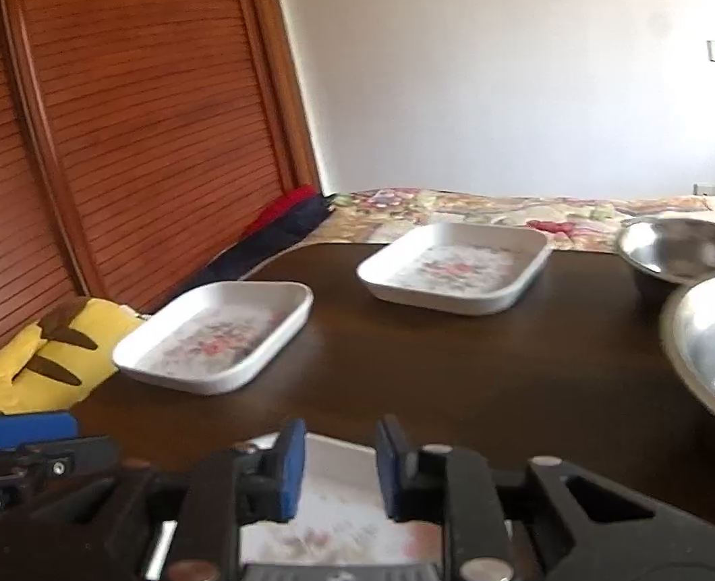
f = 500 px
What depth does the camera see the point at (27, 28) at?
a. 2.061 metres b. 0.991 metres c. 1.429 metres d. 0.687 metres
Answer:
d
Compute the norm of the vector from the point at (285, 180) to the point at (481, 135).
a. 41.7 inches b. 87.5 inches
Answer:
a
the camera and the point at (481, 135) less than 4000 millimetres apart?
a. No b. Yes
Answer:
b
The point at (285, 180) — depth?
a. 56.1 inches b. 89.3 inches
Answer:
a
